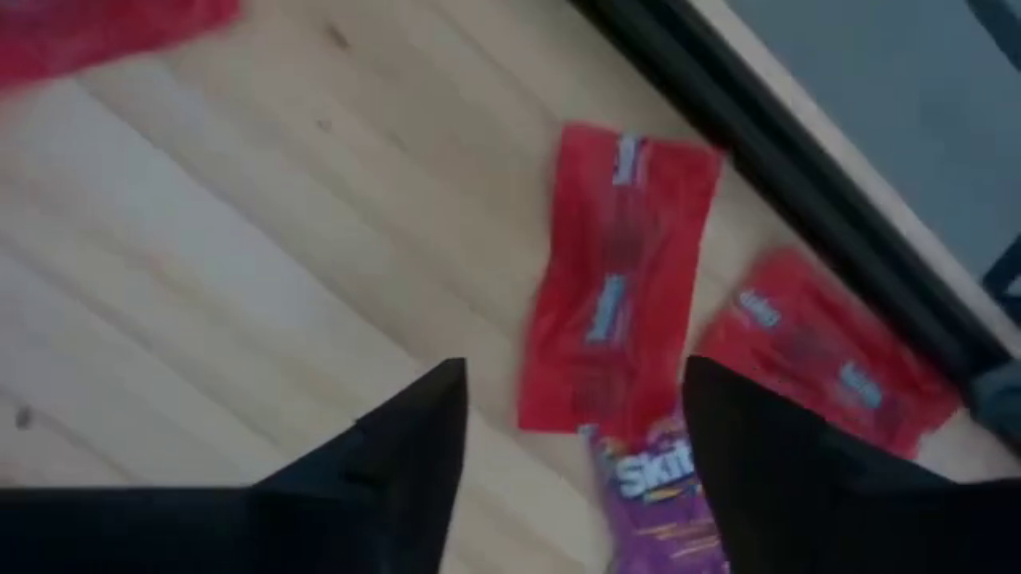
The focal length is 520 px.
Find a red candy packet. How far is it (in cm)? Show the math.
Position in the image: (635, 182)
Edge pixels: (591, 421), (643, 139)
Apparent size = sqrt((643 - 591)^2 + (421 - 139)^2) = 287 px
Real size ≈ 10.5 cm
Distance from the camera = focal length * real size / apparent size = 520 * 10.5 / 287 = 19.0 cm
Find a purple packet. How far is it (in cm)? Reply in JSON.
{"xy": [654, 499], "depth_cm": 19.6}
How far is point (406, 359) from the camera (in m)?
0.189
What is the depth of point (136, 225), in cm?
17.2
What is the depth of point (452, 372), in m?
0.098
